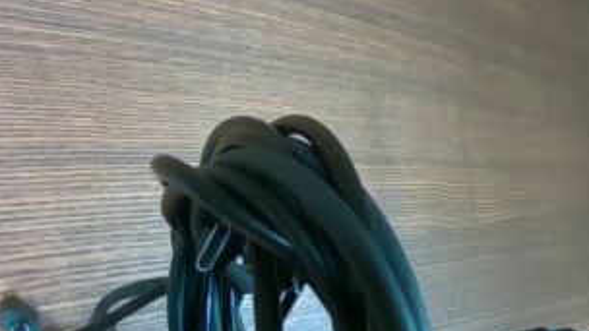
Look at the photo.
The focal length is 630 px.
- The surface at (291,239) or the surface at (39,115), which one's closer? Use a full sentence.
- In the comparison between the surface at (39,115) and the surface at (291,239), the closer to the camera is the surface at (291,239).
- What depth would a depth sensor at the camera report for the surface at (181,20), in inches? Use a full sentence.
- The surface at (181,20) appears at a camera distance of 13.6 inches.
- Distance to the surface at (0,150) exceeds distance to the surface at (266,179) by how much, in inches? Use a full sentence.
- Along the optical axis, the surface at (0,150) lies beyond the surface at (266,179) by 7.0 inches.
